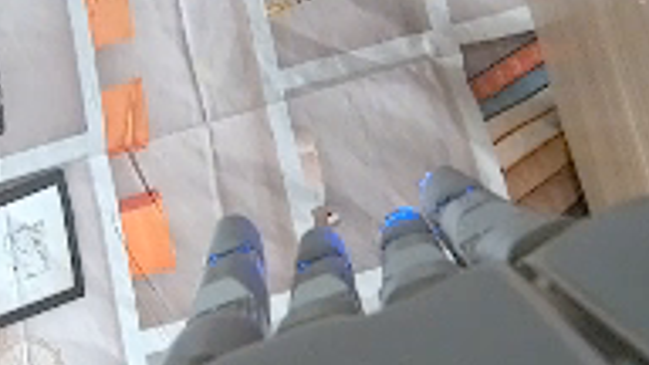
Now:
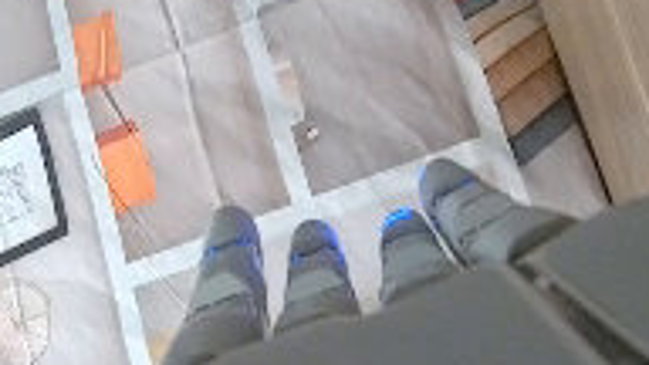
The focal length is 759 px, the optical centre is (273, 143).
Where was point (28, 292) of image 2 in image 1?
[39, 350]
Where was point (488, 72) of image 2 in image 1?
[506, 173]
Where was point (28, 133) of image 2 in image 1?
[51, 192]
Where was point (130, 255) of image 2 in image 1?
[144, 322]
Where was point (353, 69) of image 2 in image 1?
[375, 159]
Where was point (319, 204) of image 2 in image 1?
hidden
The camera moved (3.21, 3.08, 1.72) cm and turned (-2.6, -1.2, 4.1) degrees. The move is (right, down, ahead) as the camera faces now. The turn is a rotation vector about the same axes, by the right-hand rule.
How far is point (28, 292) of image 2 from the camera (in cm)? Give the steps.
Match in image 1: (39, 350)
Lens distortion: small, but non-square pixels can throw off triangulation
Estimated depth ≈ 61.7 cm
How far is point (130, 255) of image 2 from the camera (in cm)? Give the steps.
Match in image 1: (144, 322)
Lens distortion: small, but non-square pixels can throw off triangulation
Estimated depth ≈ 60.1 cm
